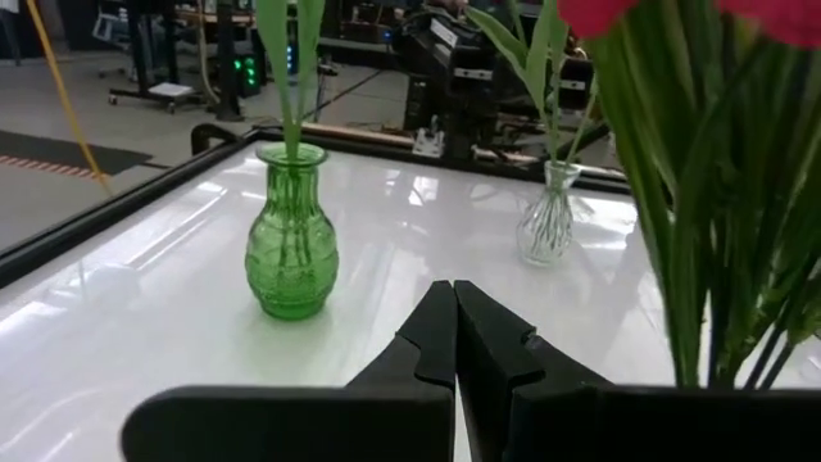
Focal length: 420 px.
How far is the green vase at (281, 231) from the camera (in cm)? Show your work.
True span ~ 6.2 cm
Edges: (250, 231), (334, 231)
Apparent span = 334 - 250 = 84 px
Distance from the camera = focal length * true span / apparent span = 420 * 6.2 / 84 = 31.0 cm
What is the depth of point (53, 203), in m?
1.976
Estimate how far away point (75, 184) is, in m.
2.164
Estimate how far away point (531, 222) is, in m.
0.450
